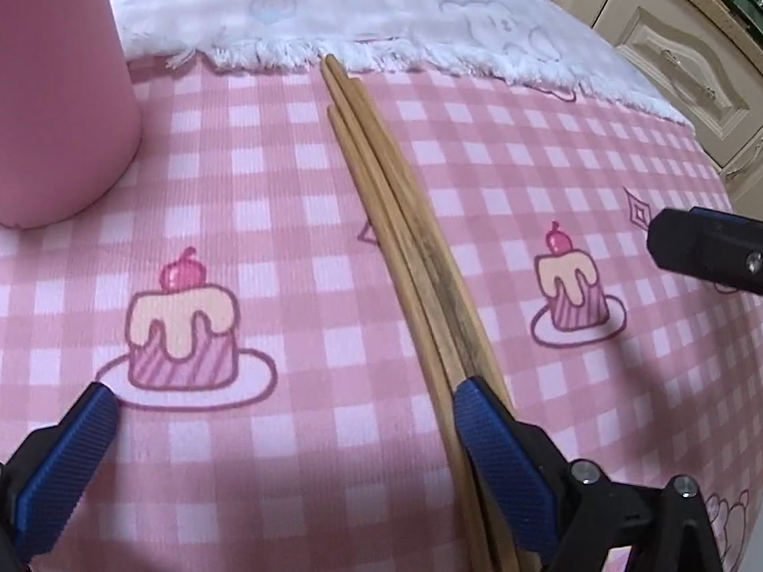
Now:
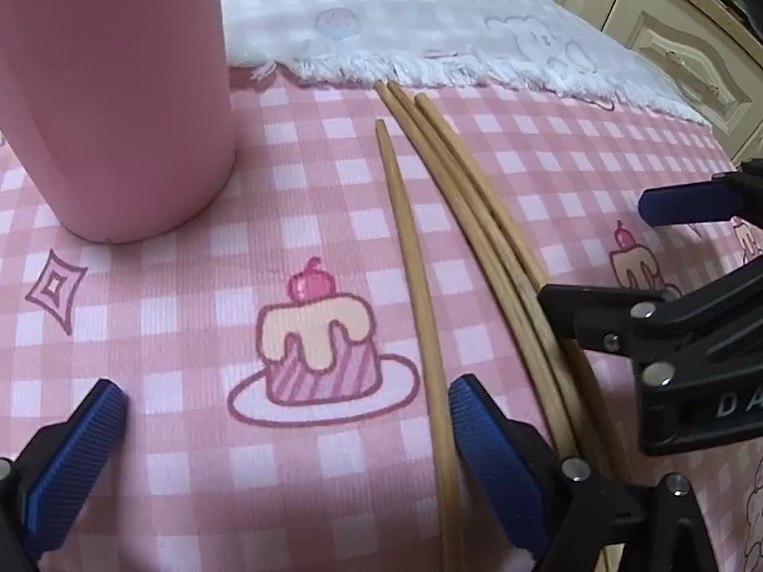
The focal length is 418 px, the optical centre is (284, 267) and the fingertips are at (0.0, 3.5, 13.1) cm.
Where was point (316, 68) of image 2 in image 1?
[231, 55]
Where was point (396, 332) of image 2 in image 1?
[259, 326]
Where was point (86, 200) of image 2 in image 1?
out of view
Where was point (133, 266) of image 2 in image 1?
[35, 250]
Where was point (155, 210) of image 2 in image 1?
[53, 199]
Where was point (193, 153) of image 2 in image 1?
[83, 145]
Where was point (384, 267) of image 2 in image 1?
[259, 259]
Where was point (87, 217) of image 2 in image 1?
out of view
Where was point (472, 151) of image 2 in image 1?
[392, 139]
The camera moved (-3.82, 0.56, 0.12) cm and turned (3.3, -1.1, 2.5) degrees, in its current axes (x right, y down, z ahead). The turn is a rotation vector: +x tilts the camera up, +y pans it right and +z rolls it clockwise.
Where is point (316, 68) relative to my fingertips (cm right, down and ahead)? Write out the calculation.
In image 1: (231, 55)
Lens distortion: too large to triangulate
Estimated depth ~ 17.5 cm
Right of the camera ~ 1.5 cm
Down from the camera ~ -9.1 cm
Offset = (right, down, depth) - fingertips = (1.5, -9.1, 17.5) - (0.0, 3.5, 13.1) = (1.5, -12.6, 4.4) cm
Is that point where the fingertips would close? no
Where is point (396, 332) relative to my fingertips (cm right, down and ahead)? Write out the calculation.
In image 1: (259, 326)
Lens distortion: small
Without the rotation = (259, 326) rotated by (-3.3, 1.1, -2.5) degrees = (270, 352)
Disparity in x = 270 - 396 = -126 px
Pixels from centre = 270 - 284 = -14 px
Depth = (focal length * move right - pixels from centre * move ahead) / disparity = (418 * (-3.82) - (-14) * 0.12) / (-126) = (-1596.76 - (-1.68)) / (-126) = -1595.08 / (-126) = 12.7 cm
Right of the camera = (x - centre x) * depth / focal length = (396 - 284) * 12.7 / 418 = 3.4 cm
Down from the camera = (y - centre y) * depth / focal length = (332 - 267) * 12.7 / 418 = 2.0 cm
Offset = (right, down, depth) - fingertips = (3.4, 2.0, 12.7) - (0.0, 3.5, 13.1) = (3.4, -1.5, -0.4) cm
Is that point where the fingertips would close? maybe
